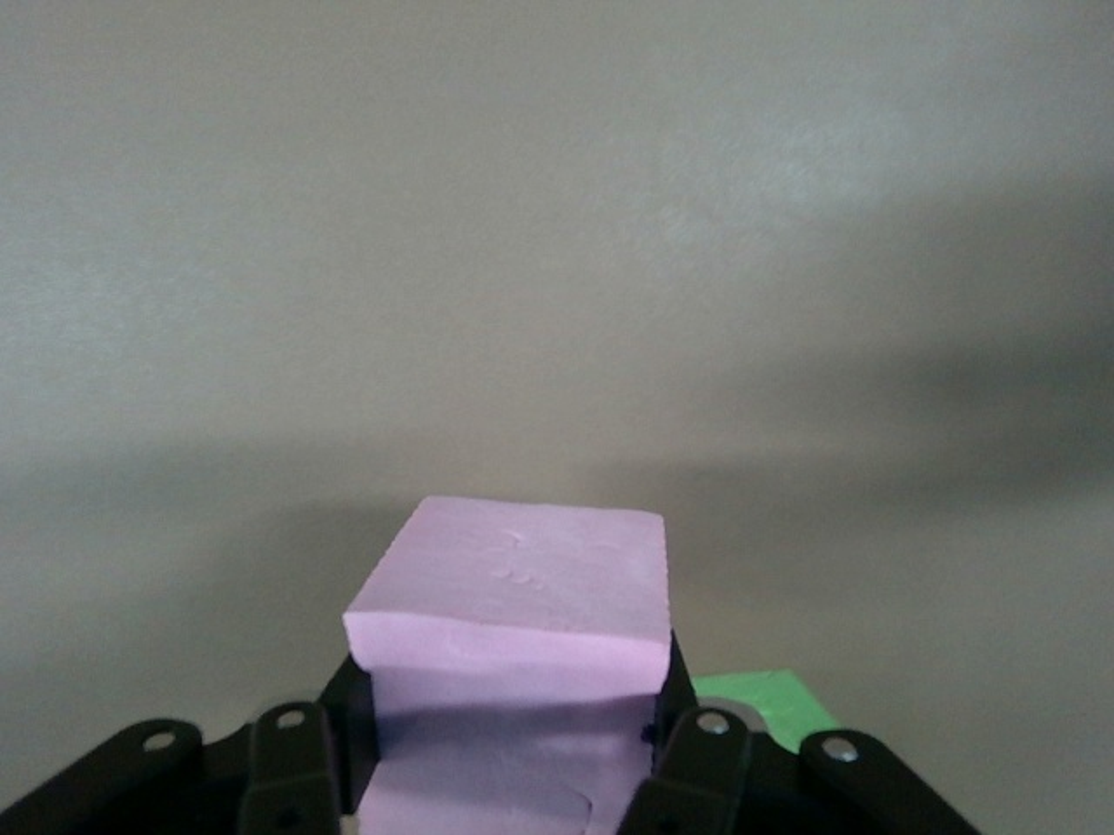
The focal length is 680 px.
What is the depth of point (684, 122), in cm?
27.9
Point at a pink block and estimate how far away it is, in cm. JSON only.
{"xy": [509, 625], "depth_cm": 12.1}
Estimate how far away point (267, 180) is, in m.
0.268
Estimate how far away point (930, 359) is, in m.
0.301
